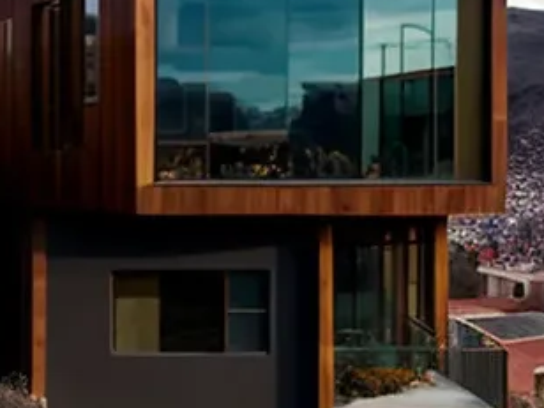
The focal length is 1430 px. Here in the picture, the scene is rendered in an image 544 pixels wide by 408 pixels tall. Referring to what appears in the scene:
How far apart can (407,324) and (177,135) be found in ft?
14.8

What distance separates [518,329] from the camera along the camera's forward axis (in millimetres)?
55034

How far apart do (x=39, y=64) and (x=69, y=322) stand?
4963 millimetres

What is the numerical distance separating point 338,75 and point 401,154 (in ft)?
4.31

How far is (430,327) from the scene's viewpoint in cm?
2002

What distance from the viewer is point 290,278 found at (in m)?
18.7

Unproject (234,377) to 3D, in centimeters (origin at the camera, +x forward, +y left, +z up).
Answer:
(1867, 49, -223)

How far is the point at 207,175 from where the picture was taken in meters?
17.9

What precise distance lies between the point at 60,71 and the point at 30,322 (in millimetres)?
3798

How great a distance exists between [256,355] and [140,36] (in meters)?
4.40

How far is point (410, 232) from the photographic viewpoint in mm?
19779

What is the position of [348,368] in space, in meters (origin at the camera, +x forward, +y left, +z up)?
(18.93, -1.01, -2.15)

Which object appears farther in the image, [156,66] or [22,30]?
[22,30]

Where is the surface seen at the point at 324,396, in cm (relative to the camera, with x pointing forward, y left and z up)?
(1845, -67, -246)

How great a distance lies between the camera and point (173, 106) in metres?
17.8

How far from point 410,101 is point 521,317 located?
40.8 meters

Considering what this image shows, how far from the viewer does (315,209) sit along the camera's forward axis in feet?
58.6

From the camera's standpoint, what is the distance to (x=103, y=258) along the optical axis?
62.2ft

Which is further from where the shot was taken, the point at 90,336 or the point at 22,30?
the point at 22,30

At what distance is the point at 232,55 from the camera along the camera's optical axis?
1780 cm
